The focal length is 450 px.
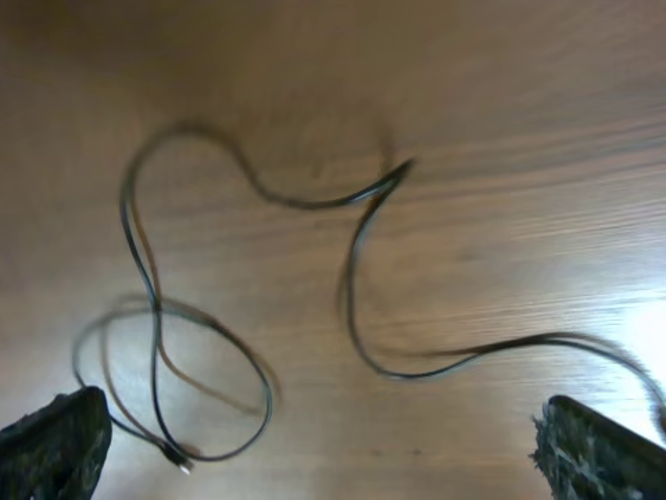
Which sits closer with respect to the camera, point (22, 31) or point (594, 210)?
point (594, 210)

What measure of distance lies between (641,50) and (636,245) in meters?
0.099

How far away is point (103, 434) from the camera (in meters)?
0.092

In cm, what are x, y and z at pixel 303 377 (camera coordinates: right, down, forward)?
(-2.1, 8.7, 31.0)

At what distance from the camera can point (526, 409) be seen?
283 millimetres

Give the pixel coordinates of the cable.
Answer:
[350,279]

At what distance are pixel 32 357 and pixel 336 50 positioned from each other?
0.331m

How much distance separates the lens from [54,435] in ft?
0.246

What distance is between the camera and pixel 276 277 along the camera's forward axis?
0.958ft

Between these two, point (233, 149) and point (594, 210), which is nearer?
point (594, 210)

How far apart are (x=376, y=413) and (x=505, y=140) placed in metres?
0.192

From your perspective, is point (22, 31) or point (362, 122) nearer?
point (362, 122)

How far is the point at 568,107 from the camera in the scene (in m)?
0.231

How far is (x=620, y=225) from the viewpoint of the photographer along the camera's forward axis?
0.242 meters

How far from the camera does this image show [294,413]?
32.0 centimetres

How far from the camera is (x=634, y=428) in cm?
27.3

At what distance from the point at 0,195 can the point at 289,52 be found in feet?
0.773

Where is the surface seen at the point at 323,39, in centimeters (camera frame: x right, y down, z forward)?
(-0.5, -11.5, 24.5)
